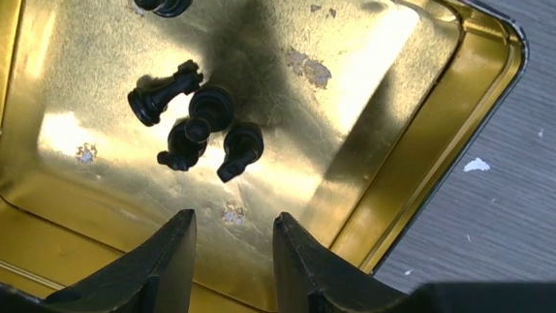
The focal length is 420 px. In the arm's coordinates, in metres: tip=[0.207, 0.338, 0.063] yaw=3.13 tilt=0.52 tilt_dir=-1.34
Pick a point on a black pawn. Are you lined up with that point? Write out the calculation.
Black pawn: at (243, 143)
Going straight down, the gripper lands at: (247, 171)
Offset right in the image: about -0.001 m
Offset up in the image: about 0.016 m
Image right, in the arm's axes = (cos(yaw), sin(yaw)) = (cos(3.13), sin(3.13)) = (-1.000, 0.012)
Image up, in the arm's axes = (-sin(yaw), cos(yaw)) = (-0.012, -1.000)
Move = offset right * image right + offset up * image up = -0.001 * (-1.000, 0.012) + 0.016 * (-0.012, -1.000) = (0.001, -0.016) m
Goal = tip + move = (0.207, 0.338) + (0.001, -0.016) = (0.208, 0.322) m
Length of the move = sqrt(0.001^2 + (-0.016)^2) = 0.016 m
Lined up (within 0.02 m)? 0.016 < 0.02, so yes
